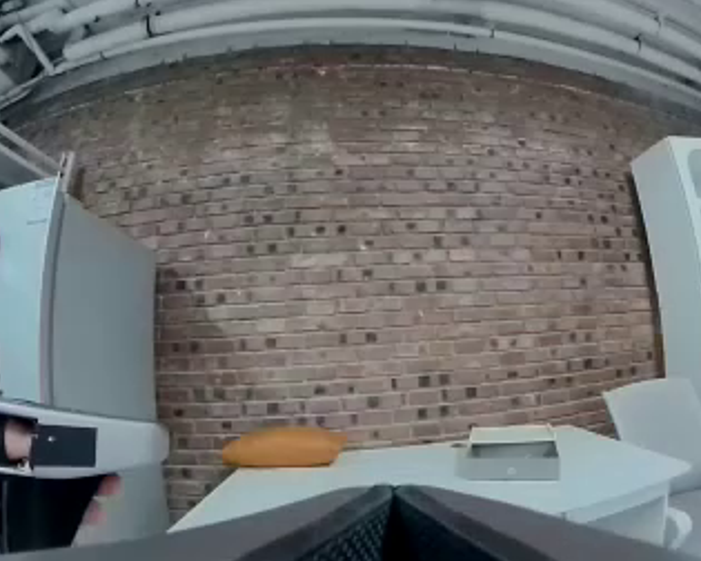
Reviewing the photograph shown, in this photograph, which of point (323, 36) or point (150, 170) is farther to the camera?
point (323, 36)

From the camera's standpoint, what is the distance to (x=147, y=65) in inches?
61.17

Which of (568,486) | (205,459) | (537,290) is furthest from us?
(537,290)

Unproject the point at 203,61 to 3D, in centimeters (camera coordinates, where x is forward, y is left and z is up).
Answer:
(153.6, 74.9, 111.1)

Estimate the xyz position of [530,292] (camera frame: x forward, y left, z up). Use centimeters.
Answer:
(124.1, -72.3, -3.6)

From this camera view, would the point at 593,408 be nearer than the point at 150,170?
Yes

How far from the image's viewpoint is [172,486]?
1.101 m

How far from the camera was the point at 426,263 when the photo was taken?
1.271 m

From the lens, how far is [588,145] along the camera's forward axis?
1.407m

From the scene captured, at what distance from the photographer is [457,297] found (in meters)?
1.240

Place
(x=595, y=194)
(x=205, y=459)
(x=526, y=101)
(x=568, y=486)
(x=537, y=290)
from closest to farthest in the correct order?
(x=568, y=486), (x=205, y=459), (x=537, y=290), (x=595, y=194), (x=526, y=101)

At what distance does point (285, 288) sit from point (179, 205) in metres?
0.589

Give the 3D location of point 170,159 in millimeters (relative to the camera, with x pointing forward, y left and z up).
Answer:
(1402, 793, 543)

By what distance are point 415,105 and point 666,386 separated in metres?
1.567

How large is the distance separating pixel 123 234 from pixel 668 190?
2121 millimetres

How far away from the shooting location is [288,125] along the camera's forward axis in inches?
55.86

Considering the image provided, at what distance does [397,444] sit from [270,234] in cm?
92.3

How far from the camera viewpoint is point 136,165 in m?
1.402

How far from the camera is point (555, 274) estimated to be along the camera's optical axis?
49.52 inches

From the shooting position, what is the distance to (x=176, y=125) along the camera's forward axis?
144.2 centimetres

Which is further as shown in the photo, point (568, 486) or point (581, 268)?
point (581, 268)

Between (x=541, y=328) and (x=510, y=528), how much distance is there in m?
1.358

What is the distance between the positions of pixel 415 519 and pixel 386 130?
1.512 metres
